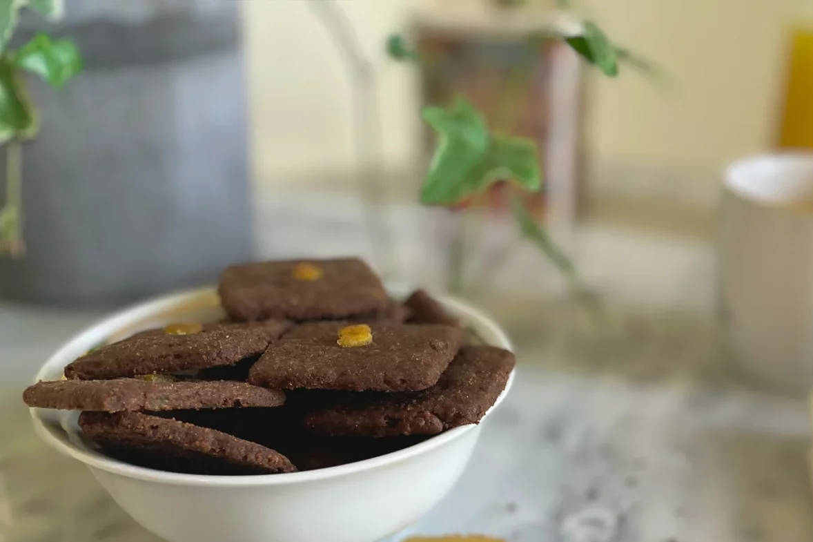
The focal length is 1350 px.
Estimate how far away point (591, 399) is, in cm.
46.9
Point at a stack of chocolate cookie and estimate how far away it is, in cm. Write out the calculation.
Location: (283, 377)
Edge pixels: (27, 402), (508, 352)
Size in the image = √((508 − 27)² + (402 − 352)²) = 484 px
Actual size ≈ 12.1 cm
Distance = focal length × actual size / size in the image = 1350 × 12.1 / 484 = 33.8 cm
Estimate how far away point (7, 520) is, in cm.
39.2
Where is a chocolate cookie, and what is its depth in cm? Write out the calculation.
Location: (148, 395)
Edge pixels: (23, 395), (284, 397)
Size in the image = √((284 − 23)² + (397 − 395)²) = 261 px
Actual size ≈ 6.2 cm
Distance = focal length × actual size / size in the image = 1350 × 6.2 / 261 = 32.1 cm
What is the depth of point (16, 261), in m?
0.492
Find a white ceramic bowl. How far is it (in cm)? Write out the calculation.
Location: (268, 502)
Edge pixels: (35, 427), (437, 502)
Size in the image = √((437 − 35)² + (502 − 427)²) = 409 px
Actual size ≈ 10.3 cm
Distance = focal length × actual size / size in the image = 1350 × 10.3 / 409 = 34.0 cm
